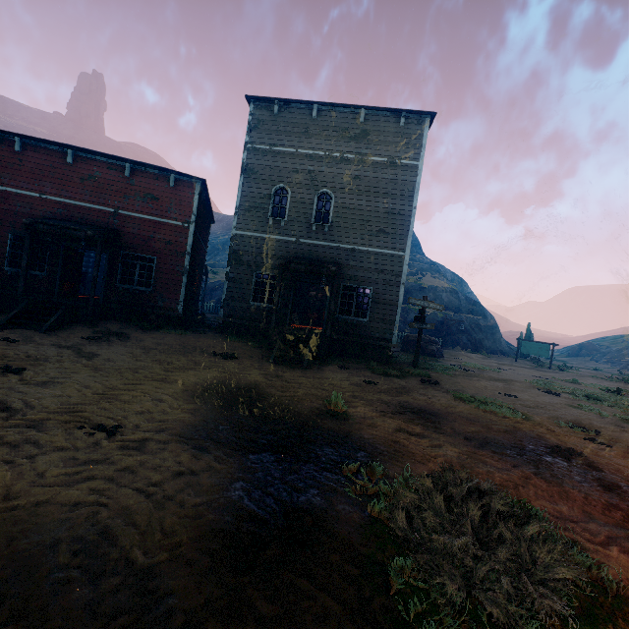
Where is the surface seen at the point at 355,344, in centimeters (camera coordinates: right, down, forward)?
(183, 135, 1412)

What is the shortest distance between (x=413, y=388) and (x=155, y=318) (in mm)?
10526

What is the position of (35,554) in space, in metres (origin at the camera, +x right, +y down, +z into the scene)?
(-1.91, 1.65, 2.16)

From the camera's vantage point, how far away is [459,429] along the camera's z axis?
6.54m

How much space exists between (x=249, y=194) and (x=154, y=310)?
675 centimetres

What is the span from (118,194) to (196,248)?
13.0 feet

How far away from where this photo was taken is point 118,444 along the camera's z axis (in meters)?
3.78

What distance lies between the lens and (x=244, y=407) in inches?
230

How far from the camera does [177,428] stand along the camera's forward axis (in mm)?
4523

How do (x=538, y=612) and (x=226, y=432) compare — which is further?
(x=226, y=432)

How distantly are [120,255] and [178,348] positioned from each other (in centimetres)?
618

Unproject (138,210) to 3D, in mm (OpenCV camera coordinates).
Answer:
(-7691, -4520, 13711)

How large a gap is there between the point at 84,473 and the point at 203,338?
929cm

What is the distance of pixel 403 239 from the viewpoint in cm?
1383

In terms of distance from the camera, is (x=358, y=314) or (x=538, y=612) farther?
(x=358, y=314)

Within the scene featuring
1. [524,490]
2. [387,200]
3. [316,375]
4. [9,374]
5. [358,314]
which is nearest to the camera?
[524,490]

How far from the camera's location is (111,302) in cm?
1363

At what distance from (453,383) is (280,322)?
757cm

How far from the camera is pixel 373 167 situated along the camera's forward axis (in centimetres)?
1396

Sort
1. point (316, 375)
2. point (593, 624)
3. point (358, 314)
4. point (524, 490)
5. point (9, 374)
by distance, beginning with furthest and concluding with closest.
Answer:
point (358, 314) → point (316, 375) → point (9, 374) → point (524, 490) → point (593, 624)

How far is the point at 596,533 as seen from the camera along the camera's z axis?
354 cm

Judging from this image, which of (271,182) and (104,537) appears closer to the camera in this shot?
(104,537)

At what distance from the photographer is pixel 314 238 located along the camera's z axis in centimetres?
1420
